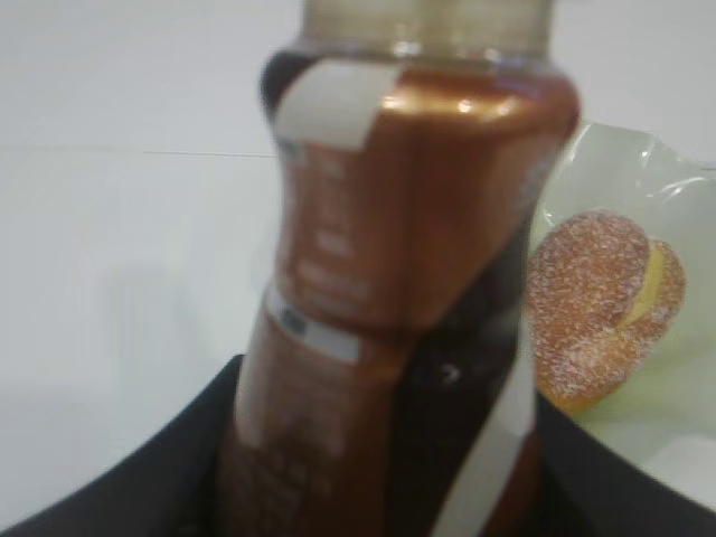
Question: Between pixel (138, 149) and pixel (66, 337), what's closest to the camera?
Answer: pixel (66, 337)

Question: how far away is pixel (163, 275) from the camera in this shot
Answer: 291 mm

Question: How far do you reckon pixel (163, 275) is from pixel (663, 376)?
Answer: 242 mm

